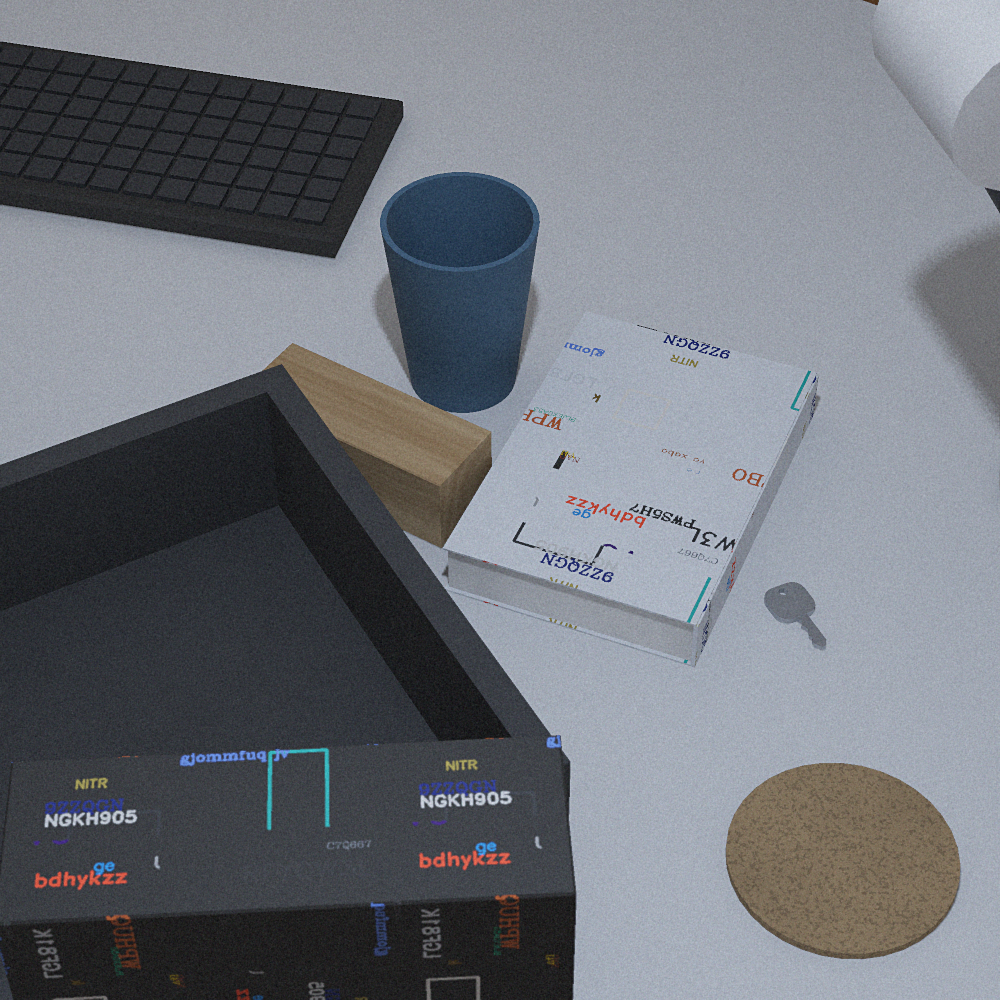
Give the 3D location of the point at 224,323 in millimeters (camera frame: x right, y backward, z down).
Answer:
(-141, -1161, -90)

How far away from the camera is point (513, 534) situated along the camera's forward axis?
3.333 ft

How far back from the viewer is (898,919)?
2.949ft

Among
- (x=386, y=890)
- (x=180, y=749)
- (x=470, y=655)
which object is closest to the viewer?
(x=386, y=890)

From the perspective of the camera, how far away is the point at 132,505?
3.336 ft

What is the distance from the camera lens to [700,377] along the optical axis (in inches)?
42.88

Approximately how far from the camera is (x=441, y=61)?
1.324m

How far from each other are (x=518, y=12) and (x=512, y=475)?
1.390 ft

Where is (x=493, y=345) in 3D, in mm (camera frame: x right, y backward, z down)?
(-3, -1080, -73)

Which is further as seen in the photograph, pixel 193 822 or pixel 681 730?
pixel 681 730

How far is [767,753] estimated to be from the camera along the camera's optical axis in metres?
0.963

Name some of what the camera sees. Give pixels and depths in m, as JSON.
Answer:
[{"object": "key", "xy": [794, 609], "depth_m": 1.016}, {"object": "cup", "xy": [461, 304], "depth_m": 1.052}]

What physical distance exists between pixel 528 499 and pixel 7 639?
0.241m

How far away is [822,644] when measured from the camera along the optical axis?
100.2 centimetres

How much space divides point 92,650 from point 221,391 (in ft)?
0.420

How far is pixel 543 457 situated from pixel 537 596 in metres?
0.075

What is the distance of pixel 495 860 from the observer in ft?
2.170
